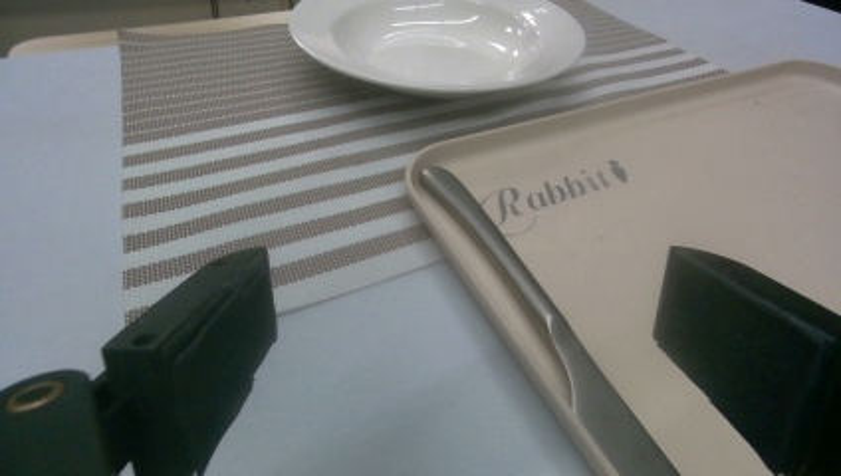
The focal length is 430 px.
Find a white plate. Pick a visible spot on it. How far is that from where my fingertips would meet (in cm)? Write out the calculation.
Where the fingertips would meet: at (457, 266), depth ~ 11.4 cm
White plate: at (425, 46), depth ~ 34.7 cm
Forward = object depth - fingertip depth = 34.7 - 11.4 = 23.3 cm
Right of the fingertips ~ -0.6 cm
Down from the fingertips ~ -16.3 cm
Straight-line distance = sqrt(forward**2 + right**2 + down**2) = sqrt(23.3**2 + (-0.6)**2 + (-16.3)**2) = 28.4 cm
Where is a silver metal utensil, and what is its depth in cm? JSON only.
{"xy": [635, 455], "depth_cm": 14.0}
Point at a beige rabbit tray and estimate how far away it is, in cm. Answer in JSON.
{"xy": [697, 165], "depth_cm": 25.8}
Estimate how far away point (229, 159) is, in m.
0.243
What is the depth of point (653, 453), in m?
0.142
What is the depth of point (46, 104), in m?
0.271
